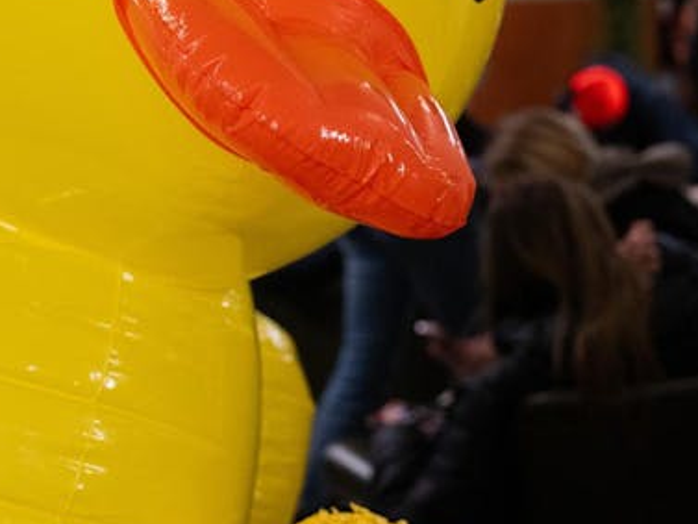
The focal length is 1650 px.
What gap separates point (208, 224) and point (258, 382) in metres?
0.14

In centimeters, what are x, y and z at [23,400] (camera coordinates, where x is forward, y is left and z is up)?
(94, 19, -8)

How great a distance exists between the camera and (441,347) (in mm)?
2471

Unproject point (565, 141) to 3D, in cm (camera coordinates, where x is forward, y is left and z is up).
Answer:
(256, -34, 19)

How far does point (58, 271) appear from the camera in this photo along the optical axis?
3.16 ft

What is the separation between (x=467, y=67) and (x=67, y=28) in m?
0.25

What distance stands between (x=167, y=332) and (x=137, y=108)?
0.49 ft

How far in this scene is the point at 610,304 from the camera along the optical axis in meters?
2.22

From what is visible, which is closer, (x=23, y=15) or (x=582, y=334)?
(x=23, y=15)

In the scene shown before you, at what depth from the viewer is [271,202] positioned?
0.95 meters

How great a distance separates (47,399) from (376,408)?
2145 mm

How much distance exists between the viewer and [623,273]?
2.25 m

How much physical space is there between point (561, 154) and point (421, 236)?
172 cm

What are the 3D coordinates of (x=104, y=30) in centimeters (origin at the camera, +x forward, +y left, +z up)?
(89, 13, 12)

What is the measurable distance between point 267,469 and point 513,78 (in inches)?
309

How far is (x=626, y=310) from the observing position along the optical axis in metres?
2.22

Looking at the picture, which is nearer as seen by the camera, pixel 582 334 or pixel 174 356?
pixel 174 356

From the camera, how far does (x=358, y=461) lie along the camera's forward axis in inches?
107

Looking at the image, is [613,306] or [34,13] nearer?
[34,13]

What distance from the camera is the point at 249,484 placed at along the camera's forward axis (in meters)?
1.04

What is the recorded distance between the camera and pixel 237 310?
1.04 meters
